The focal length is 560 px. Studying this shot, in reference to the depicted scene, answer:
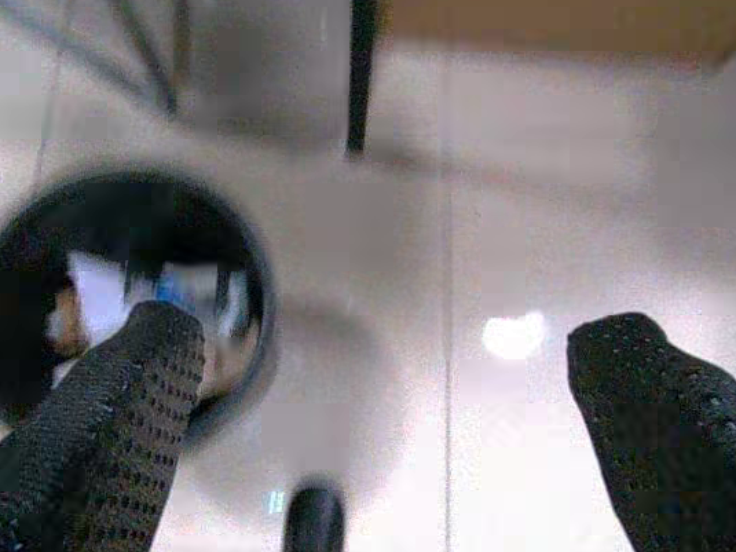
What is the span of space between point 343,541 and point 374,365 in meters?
0.192

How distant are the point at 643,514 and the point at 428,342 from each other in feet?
1.901

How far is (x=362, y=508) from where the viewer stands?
1.987 feet

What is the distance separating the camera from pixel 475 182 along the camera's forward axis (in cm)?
71.3

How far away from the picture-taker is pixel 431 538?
1.974 ft

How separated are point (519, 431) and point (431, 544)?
0.519 feet

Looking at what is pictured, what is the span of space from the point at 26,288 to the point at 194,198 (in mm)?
166

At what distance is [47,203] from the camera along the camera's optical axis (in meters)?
0.444

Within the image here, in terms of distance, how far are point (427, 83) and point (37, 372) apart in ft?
1.871

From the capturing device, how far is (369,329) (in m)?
0.656

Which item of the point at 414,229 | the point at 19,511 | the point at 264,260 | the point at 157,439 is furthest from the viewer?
the point at 414,229

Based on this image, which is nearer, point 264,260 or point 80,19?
point 264,260

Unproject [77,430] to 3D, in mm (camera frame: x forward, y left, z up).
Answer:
(62, 33, -18)

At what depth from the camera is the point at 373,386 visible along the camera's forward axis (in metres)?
0.639

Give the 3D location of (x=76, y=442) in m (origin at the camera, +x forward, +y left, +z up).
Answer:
(0.060, 0.032, -0.018)

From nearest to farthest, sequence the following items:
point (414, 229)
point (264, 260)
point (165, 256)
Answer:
point (264, 260) → point (165, 256) → point (414, 229)

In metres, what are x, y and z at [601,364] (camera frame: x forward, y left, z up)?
(0.090, -0.037, -0.014)

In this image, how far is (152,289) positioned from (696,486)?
0.567 m

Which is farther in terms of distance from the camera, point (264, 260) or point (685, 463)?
point (264, 260)

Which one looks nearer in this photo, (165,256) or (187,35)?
(165,256)

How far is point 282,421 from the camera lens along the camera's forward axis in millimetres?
623

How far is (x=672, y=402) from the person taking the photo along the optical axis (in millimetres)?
72

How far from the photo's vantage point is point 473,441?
2.066 ft
